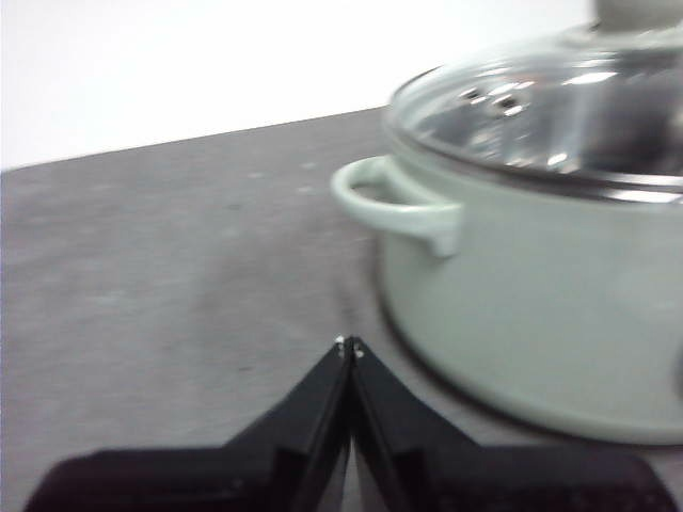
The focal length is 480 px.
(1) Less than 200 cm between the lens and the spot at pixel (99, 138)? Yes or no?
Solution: yes
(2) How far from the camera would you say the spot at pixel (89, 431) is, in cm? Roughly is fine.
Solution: 28 cm.
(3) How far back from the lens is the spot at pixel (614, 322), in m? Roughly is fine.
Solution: 0.18 m or so.
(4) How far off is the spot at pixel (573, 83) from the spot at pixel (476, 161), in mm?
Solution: That's roughly 198 mm.
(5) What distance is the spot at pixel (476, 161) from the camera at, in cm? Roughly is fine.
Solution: The depth is 19 cm.
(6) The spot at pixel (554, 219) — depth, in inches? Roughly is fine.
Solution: 7 in.
